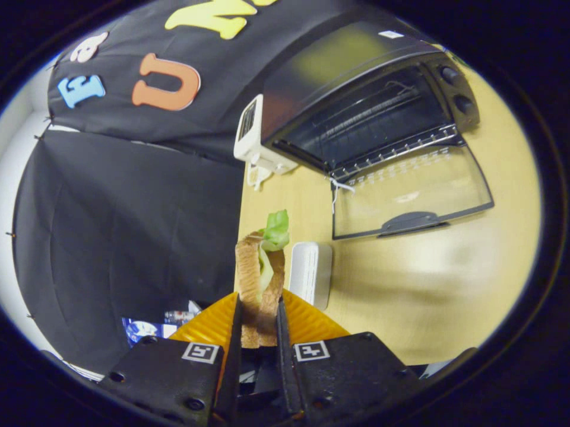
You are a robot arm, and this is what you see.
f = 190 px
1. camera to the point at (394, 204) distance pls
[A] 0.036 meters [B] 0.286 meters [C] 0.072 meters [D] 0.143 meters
B
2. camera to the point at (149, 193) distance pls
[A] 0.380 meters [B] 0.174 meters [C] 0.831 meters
C
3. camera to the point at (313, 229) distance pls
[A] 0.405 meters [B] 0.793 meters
A
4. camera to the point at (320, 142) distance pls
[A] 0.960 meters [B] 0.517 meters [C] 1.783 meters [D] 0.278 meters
D
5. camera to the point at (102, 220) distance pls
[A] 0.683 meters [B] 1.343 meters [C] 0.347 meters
A
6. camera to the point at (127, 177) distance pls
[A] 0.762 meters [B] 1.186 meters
A
